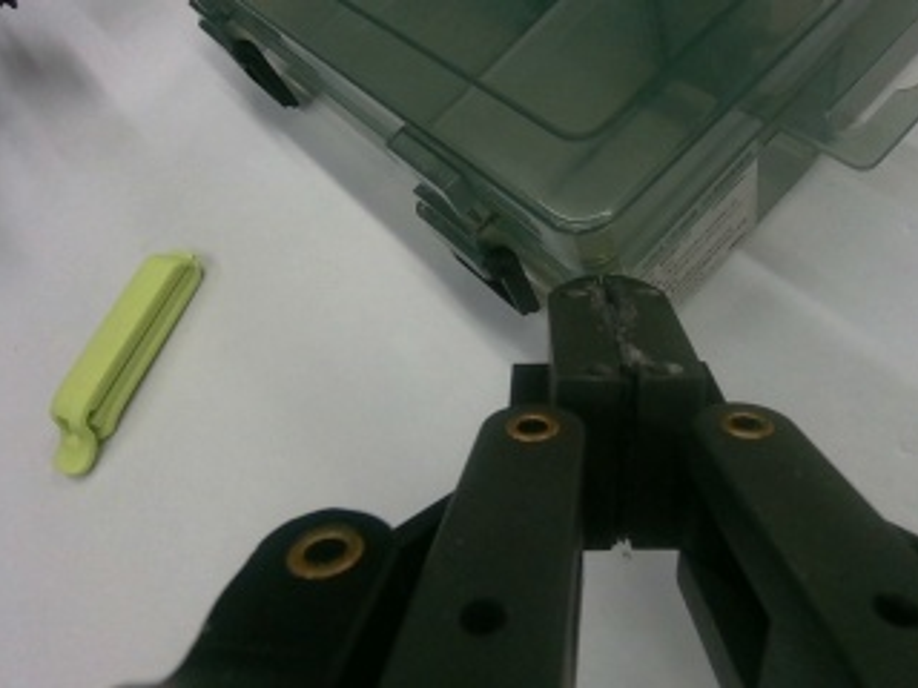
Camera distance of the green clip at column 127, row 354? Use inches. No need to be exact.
7 in
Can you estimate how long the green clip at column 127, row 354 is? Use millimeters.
65 mm
